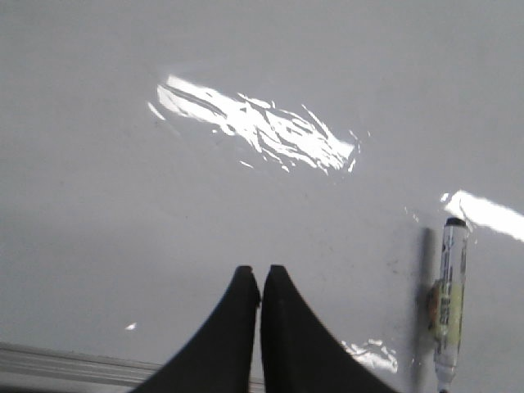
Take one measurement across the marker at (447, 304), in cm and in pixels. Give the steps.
True size ≈ 1.8 cm
Edges: (437, 304), (463, 306)
Size in the image = √((463 - 437)² + (306 - 304)²) = 26 px
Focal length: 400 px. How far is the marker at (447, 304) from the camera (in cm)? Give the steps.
Distance from the camera = focal length · true size / size in the image = 400 · 1.8 / 26 = 27.7 cm
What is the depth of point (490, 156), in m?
0.354
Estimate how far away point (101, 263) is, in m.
0.216
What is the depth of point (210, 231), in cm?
24.3
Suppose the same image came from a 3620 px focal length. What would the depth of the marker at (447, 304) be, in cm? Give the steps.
Distance from the camera = focal length · true size / size in the image = 3620 · 1.8 / 26 = 250.6 cm
